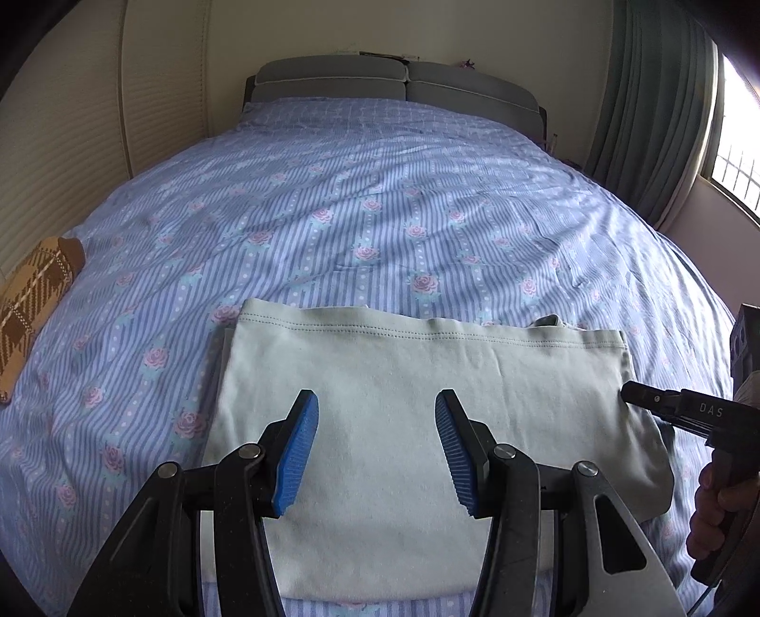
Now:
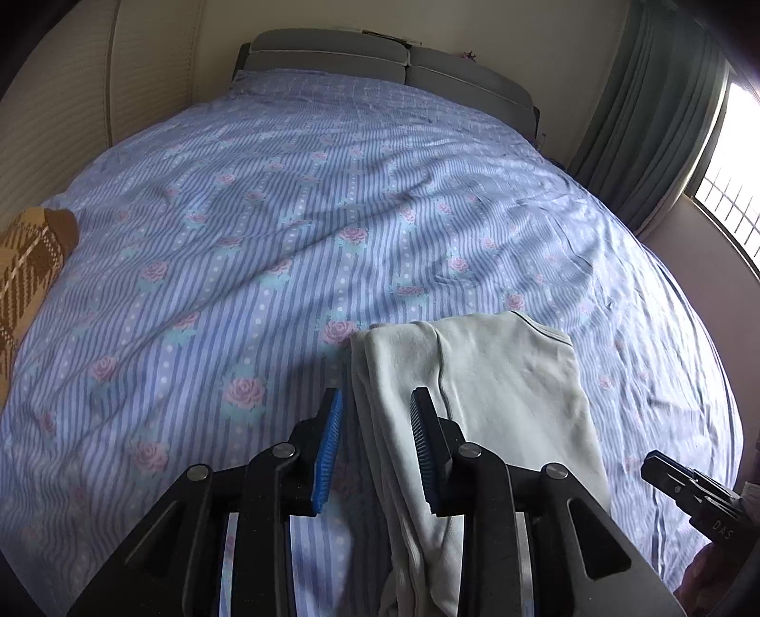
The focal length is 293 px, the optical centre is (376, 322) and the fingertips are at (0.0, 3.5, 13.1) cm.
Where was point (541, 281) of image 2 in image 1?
[473, 262]
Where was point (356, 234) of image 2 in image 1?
[262, 237]
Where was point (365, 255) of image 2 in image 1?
[266, 253]
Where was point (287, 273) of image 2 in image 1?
[200, 273]
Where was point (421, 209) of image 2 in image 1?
[340, 208]
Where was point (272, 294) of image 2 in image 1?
[188, 288]
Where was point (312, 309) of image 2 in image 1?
[213, 298]
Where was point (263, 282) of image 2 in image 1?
[180, 280]
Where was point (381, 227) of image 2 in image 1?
[288, 229]
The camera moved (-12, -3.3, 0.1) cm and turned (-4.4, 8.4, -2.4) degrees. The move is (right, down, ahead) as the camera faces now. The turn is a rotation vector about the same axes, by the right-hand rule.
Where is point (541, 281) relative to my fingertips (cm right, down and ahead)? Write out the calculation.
In image 1: (473, 262)
Lens distortion: too large to triangulate
Depth by eye ≈ 27.8 cm
Right of the camera ≈ 17.9 cm
Down from the camera ≈ -4.5 cm
Offset = (right, down, depth) - fingertips = (17.9, -4.5, 27.8) - (0.0, 3.5, 13.1) = (17.9, -8.0, 14.7) cm
Between the fingers? no
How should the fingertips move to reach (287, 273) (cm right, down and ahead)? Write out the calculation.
In image 1: (200, 273)
Lens distortion: too large to triangulate
Depth by eye ≈ 18.9 cm
Right of the camera ≈ -6.0 cm
Down from the camera ≈ -3.3 cm
Offset = (right, down, depth) - fingertips = (-6.0, -3.3, 18.9) - (0.0, 3.5, 13.1) = (-6.0, -6.8, 5.8) cm
Between the fingers? no
